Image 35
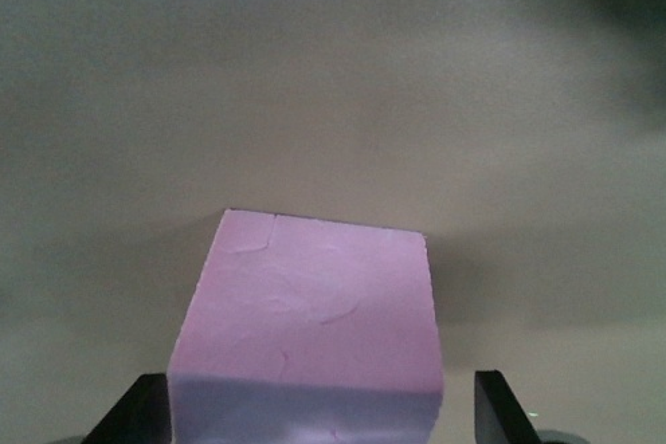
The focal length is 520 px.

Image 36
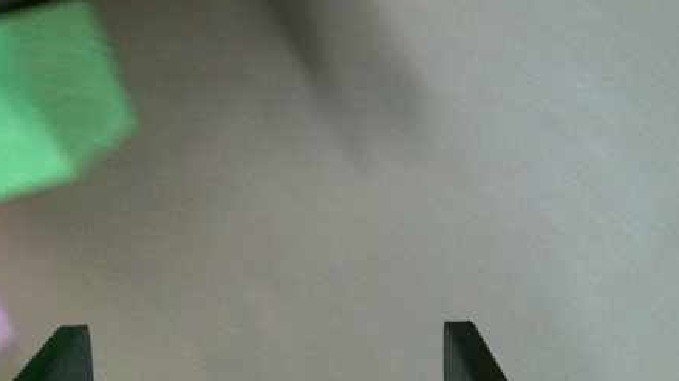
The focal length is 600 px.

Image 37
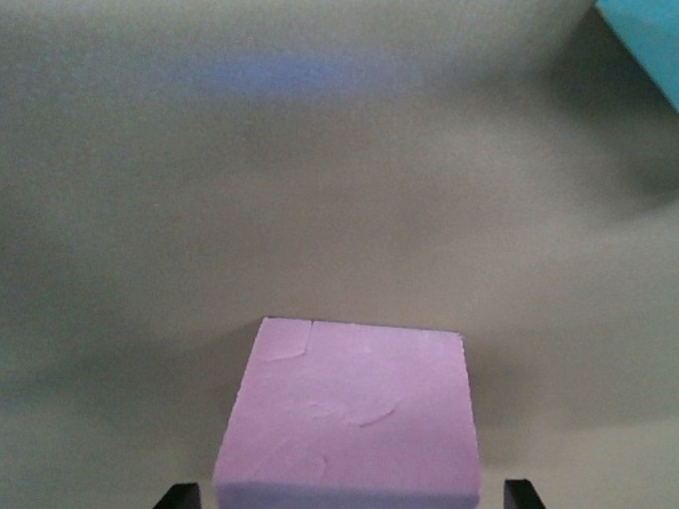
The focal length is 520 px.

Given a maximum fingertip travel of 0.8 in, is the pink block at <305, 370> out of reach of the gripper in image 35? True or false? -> True
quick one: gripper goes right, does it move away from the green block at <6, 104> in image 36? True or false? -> True
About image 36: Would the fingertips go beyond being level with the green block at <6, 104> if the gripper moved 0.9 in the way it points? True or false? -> False
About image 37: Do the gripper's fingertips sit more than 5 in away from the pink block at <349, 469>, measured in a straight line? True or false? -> False
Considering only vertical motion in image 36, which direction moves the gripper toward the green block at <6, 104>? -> Up
